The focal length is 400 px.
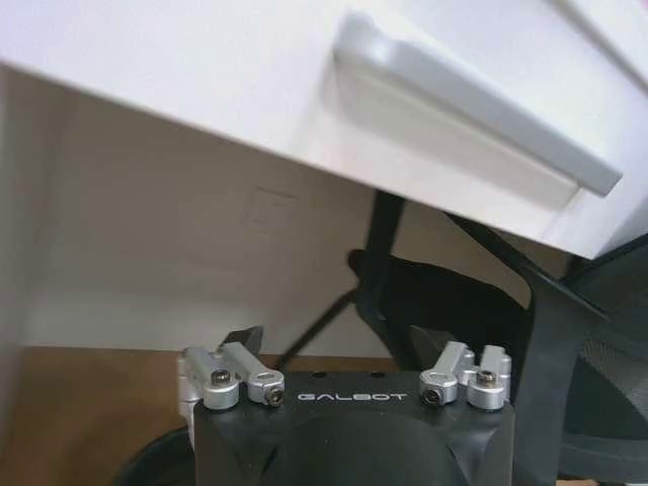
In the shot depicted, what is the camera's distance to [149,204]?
0.703 m

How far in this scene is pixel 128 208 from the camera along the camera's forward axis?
27.28 inches

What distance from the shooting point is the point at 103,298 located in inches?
30.09

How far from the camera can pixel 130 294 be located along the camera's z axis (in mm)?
777

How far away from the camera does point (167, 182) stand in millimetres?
700

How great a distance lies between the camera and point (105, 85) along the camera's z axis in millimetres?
141

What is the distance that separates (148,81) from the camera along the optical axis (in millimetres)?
147
